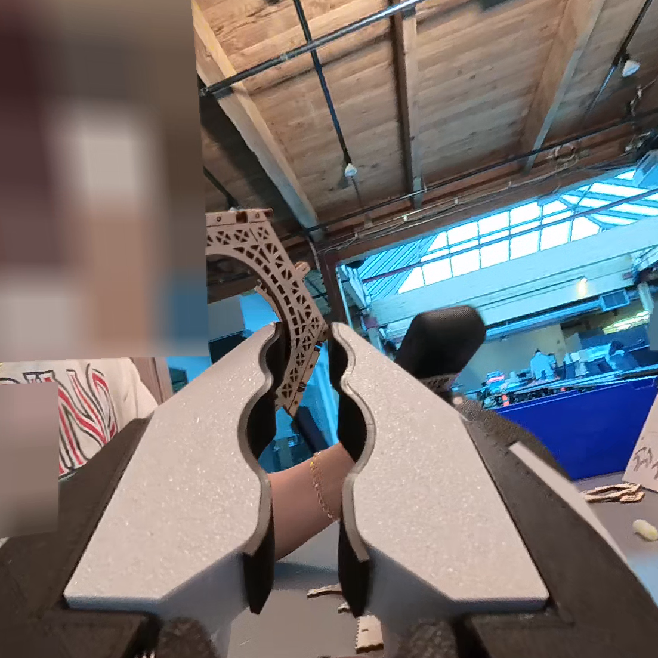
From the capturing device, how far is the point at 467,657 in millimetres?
58

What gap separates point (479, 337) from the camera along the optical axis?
11.60 inches

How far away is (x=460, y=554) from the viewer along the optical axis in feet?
0.220

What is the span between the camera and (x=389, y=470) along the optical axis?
8.1cm

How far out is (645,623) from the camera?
5.9 centimetres

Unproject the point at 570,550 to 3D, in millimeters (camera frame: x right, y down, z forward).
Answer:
(35, 33, 68)

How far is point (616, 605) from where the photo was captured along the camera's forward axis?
61mm

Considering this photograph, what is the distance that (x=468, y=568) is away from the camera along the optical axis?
6.5 centimetres

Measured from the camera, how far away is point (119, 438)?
0.281ft

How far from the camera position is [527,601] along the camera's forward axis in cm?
6.1

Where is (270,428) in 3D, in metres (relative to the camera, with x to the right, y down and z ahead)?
(-0.014, 0.024, 0.106)
